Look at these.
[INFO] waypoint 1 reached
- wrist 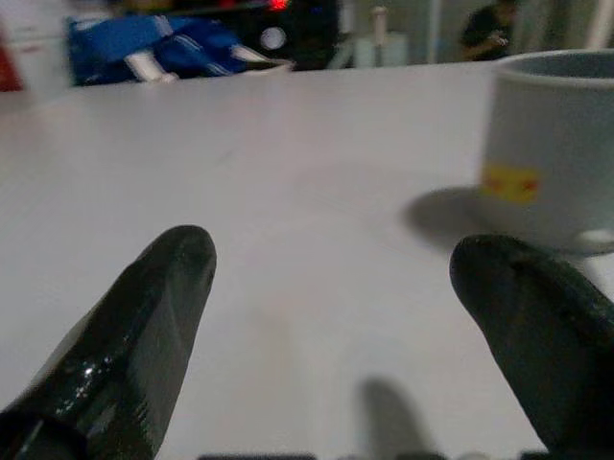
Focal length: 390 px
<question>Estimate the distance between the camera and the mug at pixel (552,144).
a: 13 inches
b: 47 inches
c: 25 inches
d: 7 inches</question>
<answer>d</answer>
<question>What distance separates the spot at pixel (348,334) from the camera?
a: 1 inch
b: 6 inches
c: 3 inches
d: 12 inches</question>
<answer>b</answer>
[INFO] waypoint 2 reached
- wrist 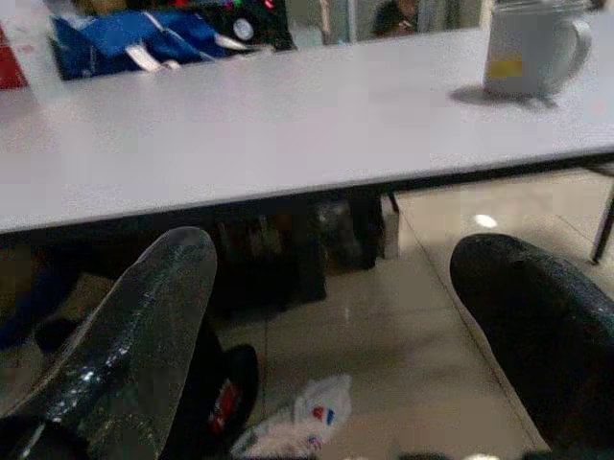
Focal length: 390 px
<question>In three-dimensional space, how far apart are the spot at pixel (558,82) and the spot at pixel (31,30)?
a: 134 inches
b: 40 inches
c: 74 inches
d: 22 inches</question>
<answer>b</answer>
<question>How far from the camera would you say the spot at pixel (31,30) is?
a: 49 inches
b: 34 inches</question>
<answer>b</answer>
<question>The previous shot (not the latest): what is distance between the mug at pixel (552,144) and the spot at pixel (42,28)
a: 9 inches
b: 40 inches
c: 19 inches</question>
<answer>b</answer>
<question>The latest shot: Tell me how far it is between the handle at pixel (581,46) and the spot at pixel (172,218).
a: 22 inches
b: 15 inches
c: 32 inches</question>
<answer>b</answer>
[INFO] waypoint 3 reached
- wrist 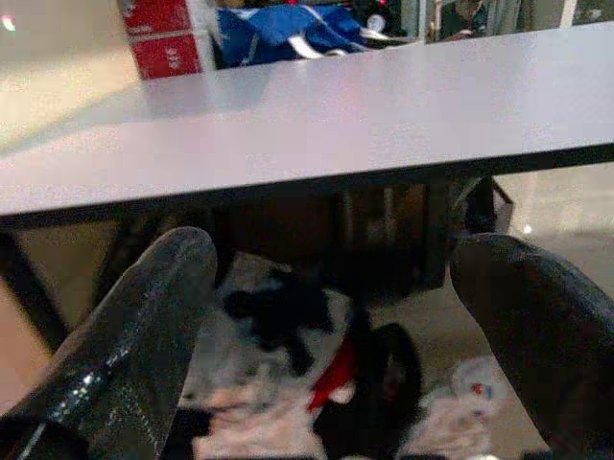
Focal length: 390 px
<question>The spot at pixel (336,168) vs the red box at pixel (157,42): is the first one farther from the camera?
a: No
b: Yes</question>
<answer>a</answer>
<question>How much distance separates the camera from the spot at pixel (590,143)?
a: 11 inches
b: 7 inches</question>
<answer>a</answer>
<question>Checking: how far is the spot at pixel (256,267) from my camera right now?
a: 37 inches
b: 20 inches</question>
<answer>a</answer>
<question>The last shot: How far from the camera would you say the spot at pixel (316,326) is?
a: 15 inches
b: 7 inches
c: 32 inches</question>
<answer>c</answer>
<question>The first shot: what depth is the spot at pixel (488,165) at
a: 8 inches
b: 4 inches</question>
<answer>a</answer>
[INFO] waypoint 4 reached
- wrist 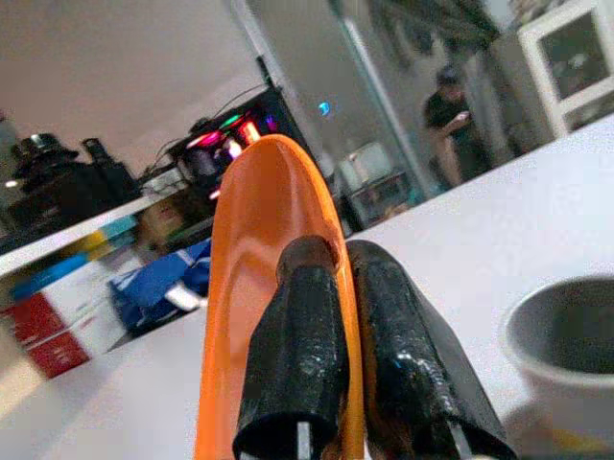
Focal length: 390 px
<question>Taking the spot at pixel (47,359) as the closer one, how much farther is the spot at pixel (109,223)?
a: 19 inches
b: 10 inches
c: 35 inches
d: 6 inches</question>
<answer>d</answer>
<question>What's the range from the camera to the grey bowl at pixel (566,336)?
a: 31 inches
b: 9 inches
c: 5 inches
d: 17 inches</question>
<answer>b</answer>
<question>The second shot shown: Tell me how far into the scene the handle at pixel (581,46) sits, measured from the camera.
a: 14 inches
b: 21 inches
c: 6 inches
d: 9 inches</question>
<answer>a</answer>
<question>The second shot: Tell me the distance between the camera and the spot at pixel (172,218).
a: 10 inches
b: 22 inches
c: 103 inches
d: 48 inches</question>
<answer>a</answer>
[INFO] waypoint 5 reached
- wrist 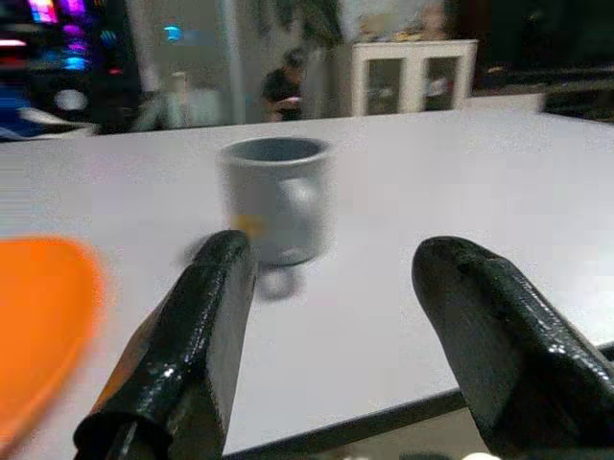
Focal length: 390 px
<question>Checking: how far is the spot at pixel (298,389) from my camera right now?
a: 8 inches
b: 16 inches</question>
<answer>a</answer>
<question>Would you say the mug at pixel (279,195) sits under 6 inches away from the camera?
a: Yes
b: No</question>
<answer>b</answer>
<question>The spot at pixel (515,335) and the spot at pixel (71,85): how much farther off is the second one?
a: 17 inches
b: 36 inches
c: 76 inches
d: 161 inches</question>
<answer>b</answer>
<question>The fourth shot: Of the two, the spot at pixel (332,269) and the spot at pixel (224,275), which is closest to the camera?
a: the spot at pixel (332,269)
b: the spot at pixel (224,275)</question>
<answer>a</answer>
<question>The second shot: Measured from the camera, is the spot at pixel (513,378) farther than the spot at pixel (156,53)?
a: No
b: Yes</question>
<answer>a</answer>
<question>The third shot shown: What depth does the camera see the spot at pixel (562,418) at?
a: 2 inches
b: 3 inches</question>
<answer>b</answer>
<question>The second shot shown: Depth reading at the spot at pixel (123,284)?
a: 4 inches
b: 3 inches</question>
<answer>b</answer>
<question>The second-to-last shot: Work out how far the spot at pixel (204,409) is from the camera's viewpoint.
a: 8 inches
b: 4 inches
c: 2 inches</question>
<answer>a</answer>
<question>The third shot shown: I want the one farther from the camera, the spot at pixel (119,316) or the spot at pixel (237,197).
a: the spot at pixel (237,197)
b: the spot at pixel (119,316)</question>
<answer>a</answer>
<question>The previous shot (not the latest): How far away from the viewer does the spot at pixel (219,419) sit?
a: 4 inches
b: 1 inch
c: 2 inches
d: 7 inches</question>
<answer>d</answer>
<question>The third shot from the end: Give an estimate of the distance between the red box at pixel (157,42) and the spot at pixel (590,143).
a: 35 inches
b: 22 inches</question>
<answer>a</answer>
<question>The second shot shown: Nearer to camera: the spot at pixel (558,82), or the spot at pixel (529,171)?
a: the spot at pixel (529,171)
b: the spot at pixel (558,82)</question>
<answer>a</answer>
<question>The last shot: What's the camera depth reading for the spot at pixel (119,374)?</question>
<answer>2 inches</answer>
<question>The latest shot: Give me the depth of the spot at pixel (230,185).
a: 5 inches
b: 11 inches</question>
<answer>b</answer>
